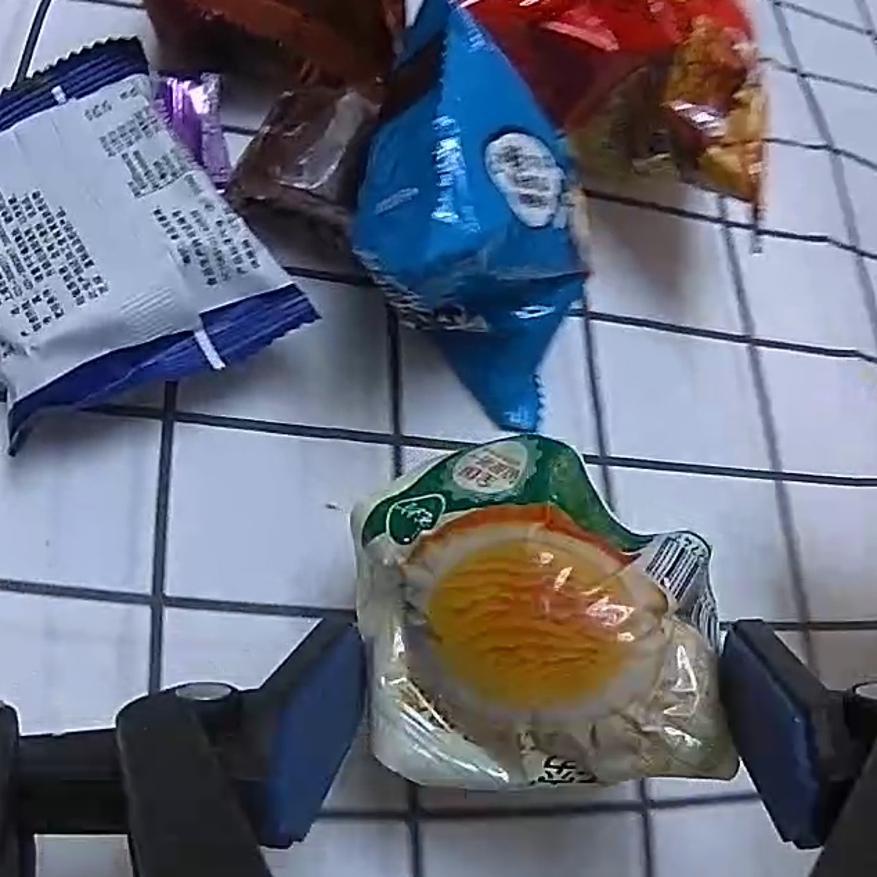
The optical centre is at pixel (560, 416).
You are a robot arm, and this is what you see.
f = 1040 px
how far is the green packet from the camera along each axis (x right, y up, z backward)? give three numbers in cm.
(0.0, -3.4, -13.7)
